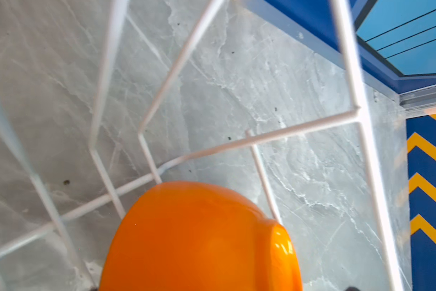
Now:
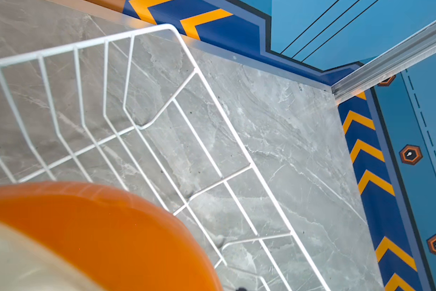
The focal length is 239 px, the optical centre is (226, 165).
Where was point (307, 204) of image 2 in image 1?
[361, 278]
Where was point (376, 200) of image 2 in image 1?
[423, 253]
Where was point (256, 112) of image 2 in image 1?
[322, 137]
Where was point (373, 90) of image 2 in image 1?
out of view
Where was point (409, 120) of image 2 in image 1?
out of view
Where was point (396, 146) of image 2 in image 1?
out of view
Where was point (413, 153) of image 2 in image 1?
out of view
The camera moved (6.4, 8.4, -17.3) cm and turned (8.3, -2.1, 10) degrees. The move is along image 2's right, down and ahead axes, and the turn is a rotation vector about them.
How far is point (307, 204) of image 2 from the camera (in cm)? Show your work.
In image 1: (361, 278)
Lens distortion: small, but non-square pixels can throw off triangulation
Depth by eye ~ 47.2 cm
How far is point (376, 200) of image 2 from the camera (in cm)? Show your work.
In image 1: (423, 253)
Lens distortion: small, but non-square pixels can throw off triangulation
Depth by eye ~ 63.0 cm
